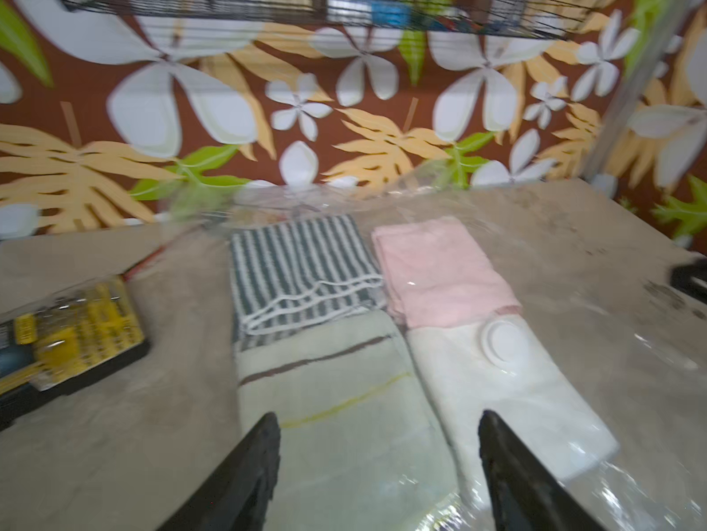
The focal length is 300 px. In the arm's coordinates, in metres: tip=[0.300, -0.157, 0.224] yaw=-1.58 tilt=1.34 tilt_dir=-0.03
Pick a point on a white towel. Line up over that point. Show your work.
White towel: pixel (543, 410)
Where the gripper would land: below the image
Error right in the image ≈ 0.176 m
Error up in the image ≈ 0.095 m
Image right, in the arm's axes = (cos(yaw), sin(yaw)) = (cos(-1.58), sin(-1.58)) = (-0.009, -1.000)
Image up, in the arm's axes = (-sin(yaw), cos(yaw)) = (1.000, -0.009)
Move = error right × image right + error up × image up = 0.176 × (-0.009, -1.000) + 0.095 × (1.000, -0.009) = (0.093, -0.177) m
Goal = tip + move = (0.300, -0.157) + (0.093, -0.177) = (0.393, -0.334) m
Length of the move = √(0.093² + (-0.177)²) = 0.200 m
Lined up before moving (within 0.02 m)? 0.200 ≥ 0.02, so no
